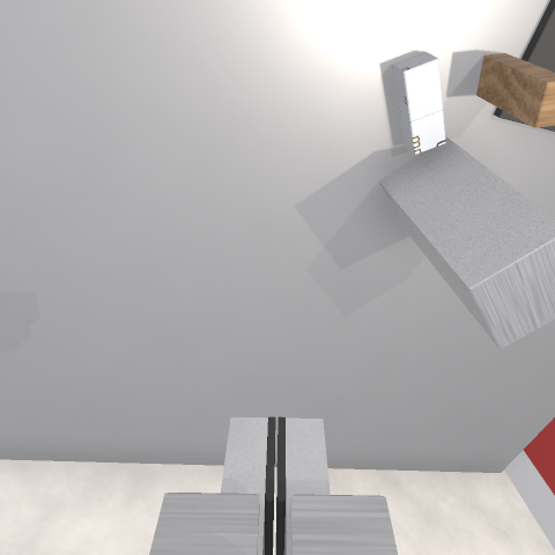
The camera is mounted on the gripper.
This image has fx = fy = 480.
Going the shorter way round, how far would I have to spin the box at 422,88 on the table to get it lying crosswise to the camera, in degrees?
73°
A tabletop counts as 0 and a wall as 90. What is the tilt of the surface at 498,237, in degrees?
90°
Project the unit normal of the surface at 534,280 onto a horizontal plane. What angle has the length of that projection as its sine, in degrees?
0°
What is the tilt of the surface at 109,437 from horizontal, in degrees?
0°
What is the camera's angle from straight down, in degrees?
38°
